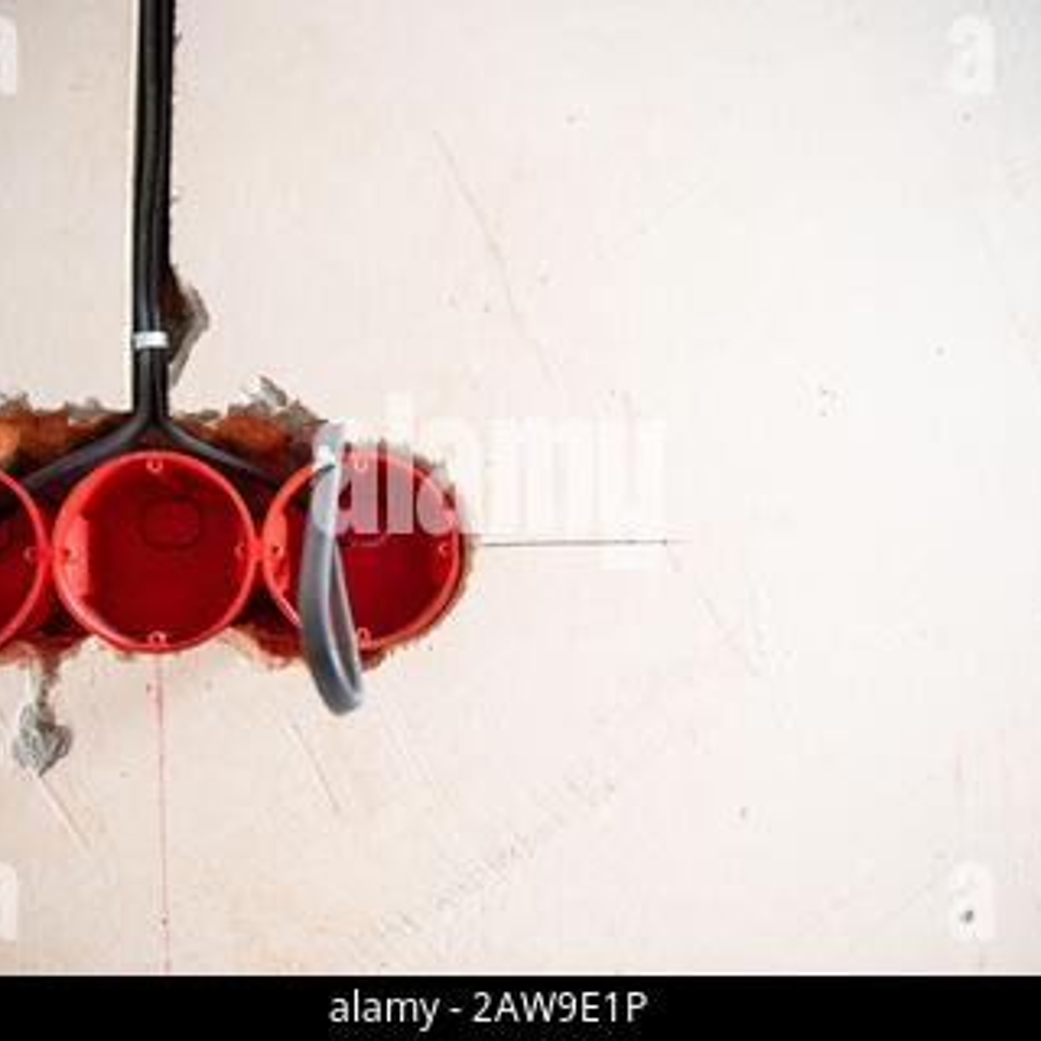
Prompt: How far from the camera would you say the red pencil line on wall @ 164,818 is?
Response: approximately 0.455 meters

